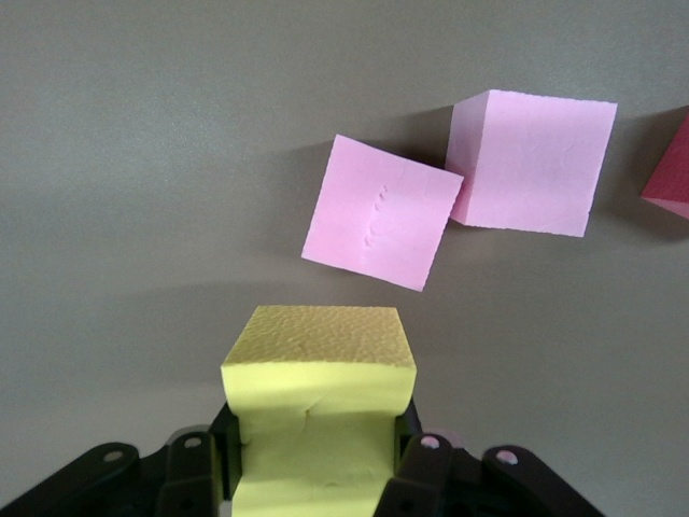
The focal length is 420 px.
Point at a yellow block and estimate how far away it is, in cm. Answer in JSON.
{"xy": [319, 377], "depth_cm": 13.0}
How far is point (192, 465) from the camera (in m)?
0.103
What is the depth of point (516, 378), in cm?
29.1
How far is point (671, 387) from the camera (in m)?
0.295
